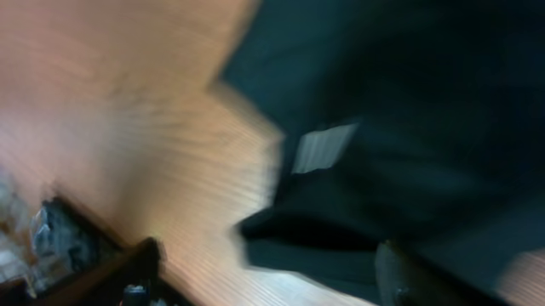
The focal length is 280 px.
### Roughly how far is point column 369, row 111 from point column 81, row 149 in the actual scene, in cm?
34.7 cm

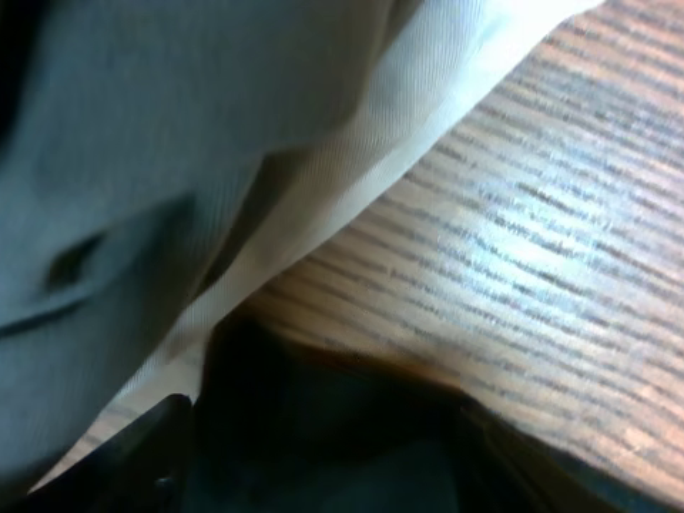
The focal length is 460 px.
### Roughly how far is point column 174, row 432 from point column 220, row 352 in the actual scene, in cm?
2.0 cm

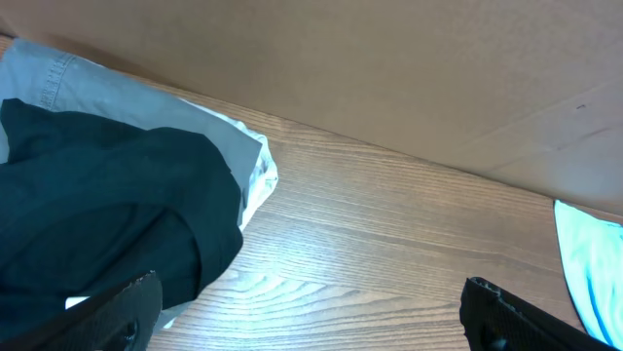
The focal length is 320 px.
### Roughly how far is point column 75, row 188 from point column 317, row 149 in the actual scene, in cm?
35.0 cm

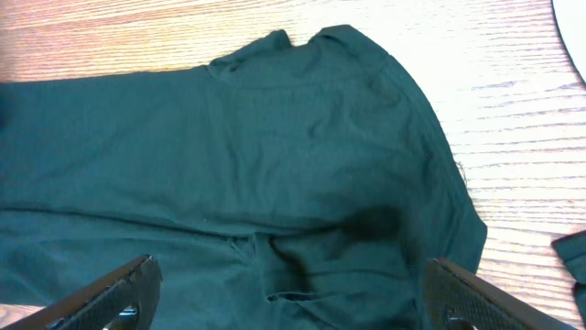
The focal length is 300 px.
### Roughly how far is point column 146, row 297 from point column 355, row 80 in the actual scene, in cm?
24.2 cm

